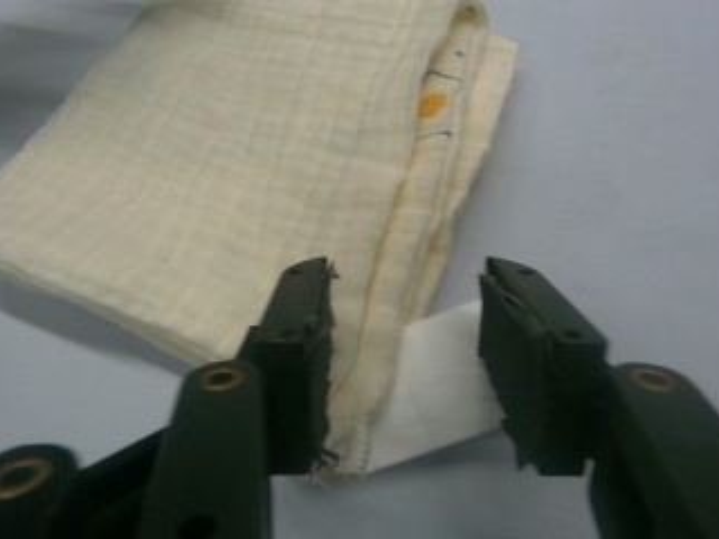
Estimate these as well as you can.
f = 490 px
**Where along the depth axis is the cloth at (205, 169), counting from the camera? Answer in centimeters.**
15.5

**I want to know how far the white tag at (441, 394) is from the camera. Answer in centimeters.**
10.1

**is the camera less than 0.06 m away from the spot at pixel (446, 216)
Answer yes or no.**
No.

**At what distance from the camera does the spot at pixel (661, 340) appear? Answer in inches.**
4.8

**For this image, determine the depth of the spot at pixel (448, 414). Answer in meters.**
0.110

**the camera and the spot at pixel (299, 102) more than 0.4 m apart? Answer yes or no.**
No.

